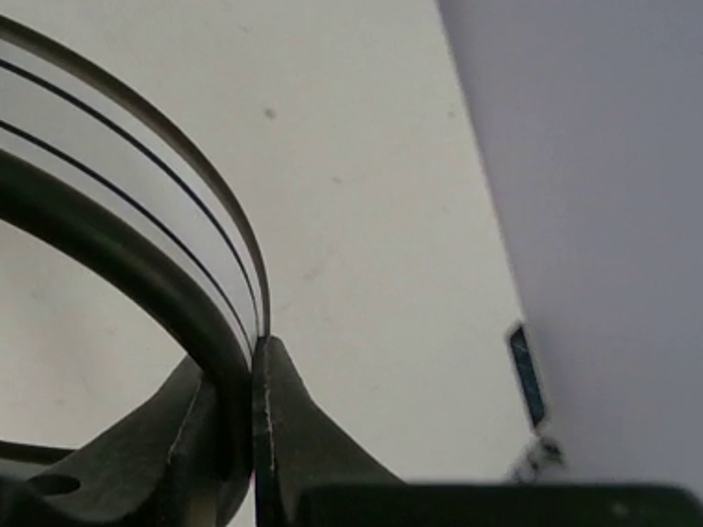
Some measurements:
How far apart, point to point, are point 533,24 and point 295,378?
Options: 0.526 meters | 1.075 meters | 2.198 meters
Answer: 0.526 meters
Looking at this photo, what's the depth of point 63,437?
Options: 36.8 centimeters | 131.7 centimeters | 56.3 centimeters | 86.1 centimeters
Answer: 36.8 centimeters
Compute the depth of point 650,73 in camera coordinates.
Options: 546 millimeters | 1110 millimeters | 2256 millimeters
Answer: 546 millimeters
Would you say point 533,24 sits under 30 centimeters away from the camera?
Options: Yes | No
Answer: No
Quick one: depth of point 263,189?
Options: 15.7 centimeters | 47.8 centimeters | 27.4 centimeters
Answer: 47.8 centimeters
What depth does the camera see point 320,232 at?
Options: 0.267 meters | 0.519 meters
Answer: 0.519 meters
